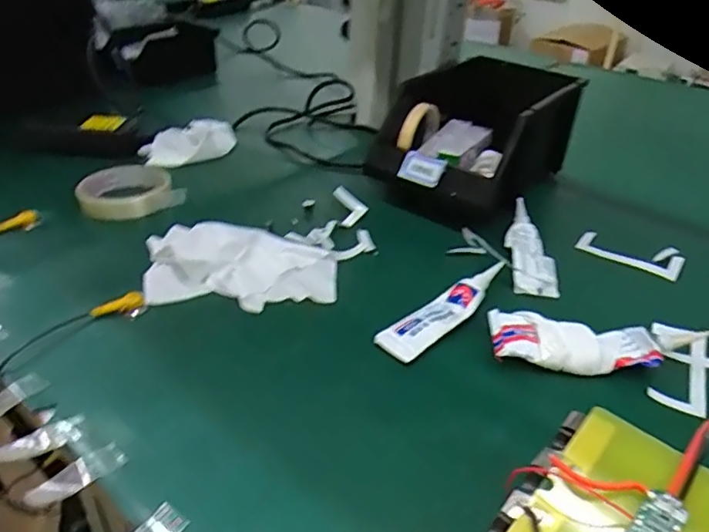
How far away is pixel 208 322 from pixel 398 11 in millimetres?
494

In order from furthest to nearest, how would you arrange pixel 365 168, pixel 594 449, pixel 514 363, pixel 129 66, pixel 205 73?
pixel 205 73
pixel 129 66
pixel 365 168
pixel 514 363
pixel 594 449

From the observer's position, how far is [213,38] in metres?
1.099

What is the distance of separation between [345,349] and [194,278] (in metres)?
0.156

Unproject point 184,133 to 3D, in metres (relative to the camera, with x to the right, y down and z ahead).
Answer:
(-0.223, -0.174, 0.768)

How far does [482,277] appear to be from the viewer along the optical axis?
0.532m

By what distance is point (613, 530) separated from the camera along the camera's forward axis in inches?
10.38

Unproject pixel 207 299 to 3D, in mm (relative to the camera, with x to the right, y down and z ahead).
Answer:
(-128, 29, 512)

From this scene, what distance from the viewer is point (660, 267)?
585 millimetres

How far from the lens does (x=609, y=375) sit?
0.452m

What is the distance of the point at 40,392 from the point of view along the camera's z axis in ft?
1.357

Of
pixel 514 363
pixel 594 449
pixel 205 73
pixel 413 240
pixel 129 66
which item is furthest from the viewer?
pixel 205 73

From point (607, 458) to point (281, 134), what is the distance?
66.3 cm

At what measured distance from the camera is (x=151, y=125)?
788 mm

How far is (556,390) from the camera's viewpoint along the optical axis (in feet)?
1.476

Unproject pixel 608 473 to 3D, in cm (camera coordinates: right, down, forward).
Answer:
(12.5, 10.3, 29.0)

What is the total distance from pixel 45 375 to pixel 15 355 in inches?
1.03

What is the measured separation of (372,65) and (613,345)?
53.9 cm

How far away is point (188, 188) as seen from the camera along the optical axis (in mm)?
647

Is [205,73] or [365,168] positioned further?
[205,73]

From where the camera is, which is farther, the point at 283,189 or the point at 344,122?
the point at 344,122

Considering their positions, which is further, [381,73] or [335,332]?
[381,73]

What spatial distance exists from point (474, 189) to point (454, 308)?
16.2 centimetres
